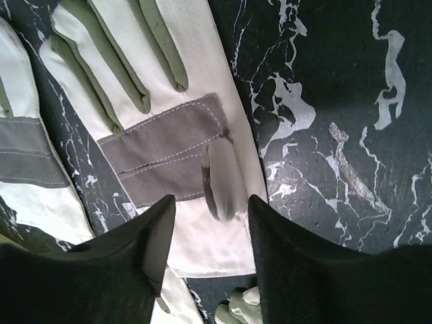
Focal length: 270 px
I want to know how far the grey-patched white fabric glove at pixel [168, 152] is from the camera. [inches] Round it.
8 in
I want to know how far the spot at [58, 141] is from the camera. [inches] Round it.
10 in
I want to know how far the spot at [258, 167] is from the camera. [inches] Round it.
8 in
